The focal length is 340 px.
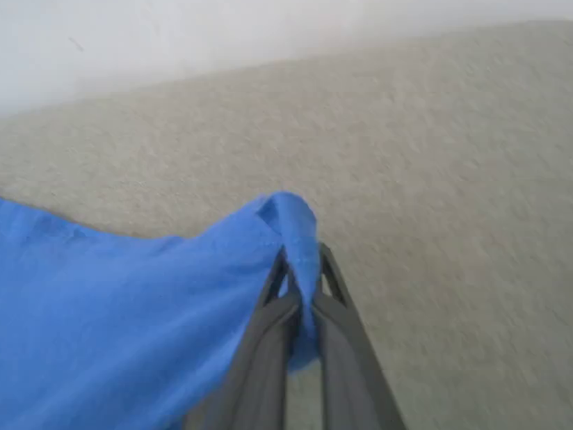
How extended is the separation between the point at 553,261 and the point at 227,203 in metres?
0.204

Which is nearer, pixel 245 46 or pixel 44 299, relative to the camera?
pixel 44 299

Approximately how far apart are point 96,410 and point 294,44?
1.264ft

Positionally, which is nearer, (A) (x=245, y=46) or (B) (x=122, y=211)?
(B) (x=122, y=211)

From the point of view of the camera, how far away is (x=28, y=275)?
24.8cm

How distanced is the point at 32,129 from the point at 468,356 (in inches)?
17.03

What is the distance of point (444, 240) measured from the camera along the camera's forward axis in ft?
0.654

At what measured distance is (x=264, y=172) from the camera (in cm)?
25.3

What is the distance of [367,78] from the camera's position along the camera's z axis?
294mm

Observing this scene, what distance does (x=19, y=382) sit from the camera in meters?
0.204

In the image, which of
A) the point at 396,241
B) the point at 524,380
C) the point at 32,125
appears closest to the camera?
the point at 524,380

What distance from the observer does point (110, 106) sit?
351 millimetres

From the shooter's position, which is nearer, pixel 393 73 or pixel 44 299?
pixel 44 299

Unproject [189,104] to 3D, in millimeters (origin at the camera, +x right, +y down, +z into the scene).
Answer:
(-90, -103, 321)

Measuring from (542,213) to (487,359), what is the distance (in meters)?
0.096

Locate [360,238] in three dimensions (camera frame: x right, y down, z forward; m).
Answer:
(0.046, 0.014, 0.210)

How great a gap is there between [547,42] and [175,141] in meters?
0.336

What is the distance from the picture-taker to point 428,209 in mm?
212

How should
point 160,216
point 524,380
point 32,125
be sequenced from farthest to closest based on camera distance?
point 32,125 → point 160,216 → point 524,380

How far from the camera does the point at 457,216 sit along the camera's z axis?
0.206m

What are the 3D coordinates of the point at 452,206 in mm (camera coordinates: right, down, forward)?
(105, -5, 210)

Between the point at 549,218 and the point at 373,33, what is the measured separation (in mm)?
285

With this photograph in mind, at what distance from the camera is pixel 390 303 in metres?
0.186
